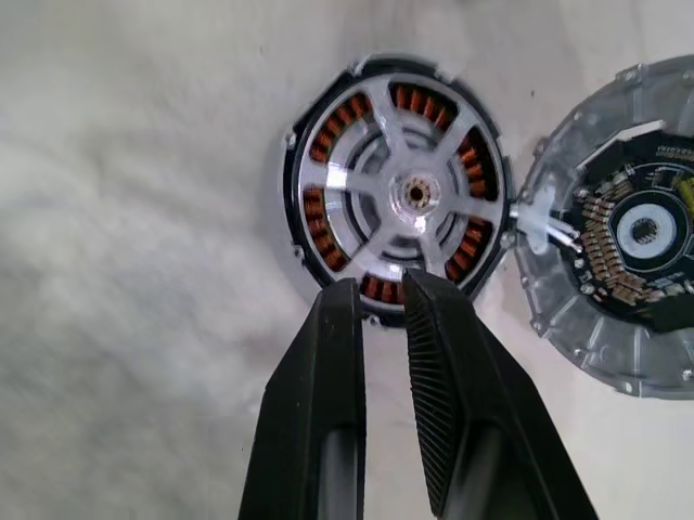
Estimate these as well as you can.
What's the z-distance of the shiny spoked rotor at (359, 179) from the camera? 0.140 m
Judge whether the spot at pixel (274, 128) lies more than 0.12 m away from the camera. Yes or no? yes
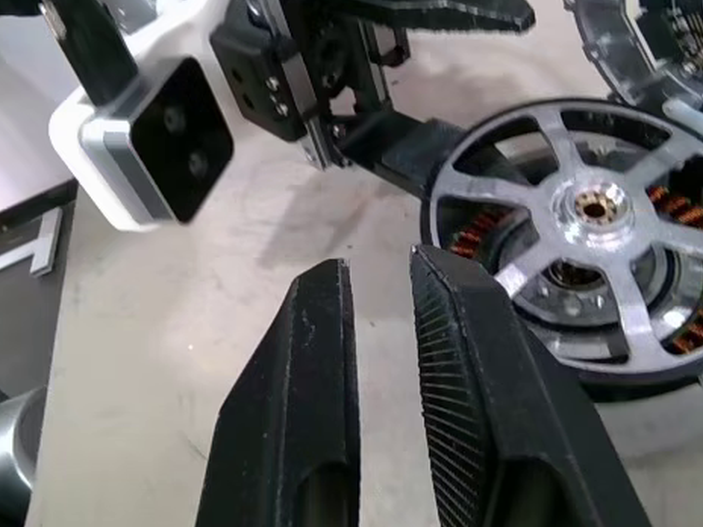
What's the z-distance of the spot at pixel (399, 230) from the camera? 0.234 m
Judge whether the motor housing at (673, 412) lies more than 0.1 m away from the camera. Yes or no? yes
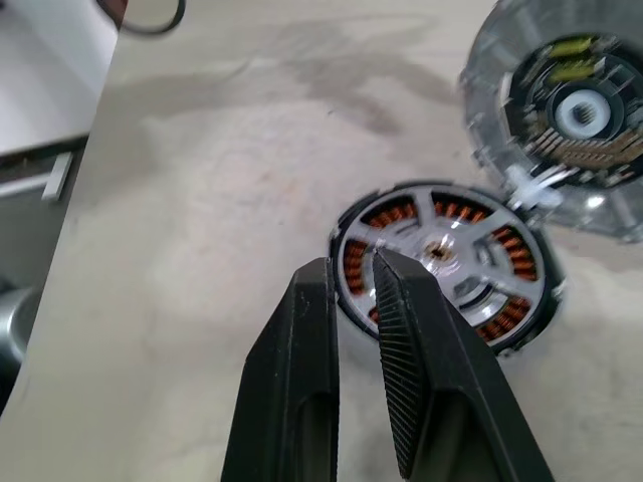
What's the z-distance of the spoked rotor at (442, 257) from the camera? 0.159 m
Judge whether the spot at pixel (152, 399) lies more than 0.25 m away from the camera. Yes or no? no
